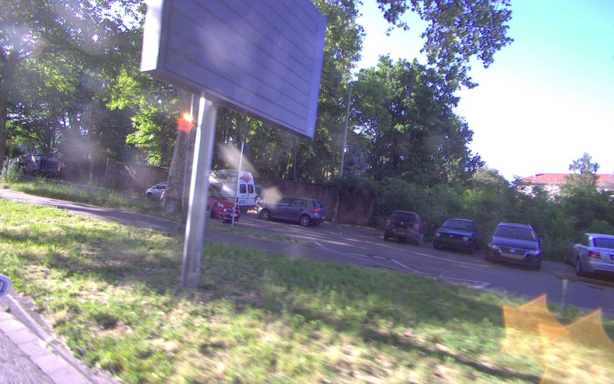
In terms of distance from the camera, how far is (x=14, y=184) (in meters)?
15.4

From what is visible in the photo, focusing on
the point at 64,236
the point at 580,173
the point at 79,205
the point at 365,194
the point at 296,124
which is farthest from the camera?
the point at 580,173

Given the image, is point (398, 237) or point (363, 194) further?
point (363, 194)

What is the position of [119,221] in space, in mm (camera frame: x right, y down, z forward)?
(-5328, 557, 8895)

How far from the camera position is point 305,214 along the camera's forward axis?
17.5 meters

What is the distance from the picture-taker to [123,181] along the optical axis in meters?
30.7

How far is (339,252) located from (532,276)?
6.54 metres

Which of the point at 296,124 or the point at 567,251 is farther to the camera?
the point at 567,251

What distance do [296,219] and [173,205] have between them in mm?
7764

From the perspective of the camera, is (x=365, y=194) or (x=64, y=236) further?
(x=365, y=194)

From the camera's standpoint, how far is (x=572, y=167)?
7291 centimetres

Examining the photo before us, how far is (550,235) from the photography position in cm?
1714

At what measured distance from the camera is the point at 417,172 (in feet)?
126

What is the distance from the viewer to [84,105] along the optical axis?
41.4 m

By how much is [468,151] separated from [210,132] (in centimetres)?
7018

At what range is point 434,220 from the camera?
18.3 meters

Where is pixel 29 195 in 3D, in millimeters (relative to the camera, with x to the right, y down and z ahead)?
(-11743, -213, 13310)

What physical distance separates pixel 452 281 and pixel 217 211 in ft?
29.4

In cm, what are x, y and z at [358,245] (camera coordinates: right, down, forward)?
(201, 171, 1256)

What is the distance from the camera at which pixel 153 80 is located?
11.1ft

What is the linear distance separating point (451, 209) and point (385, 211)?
14.5 ft

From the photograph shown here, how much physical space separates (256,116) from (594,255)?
11978 mm

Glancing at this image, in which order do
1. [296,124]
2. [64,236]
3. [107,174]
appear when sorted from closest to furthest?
[296,124] < [64,236] < [107,174]
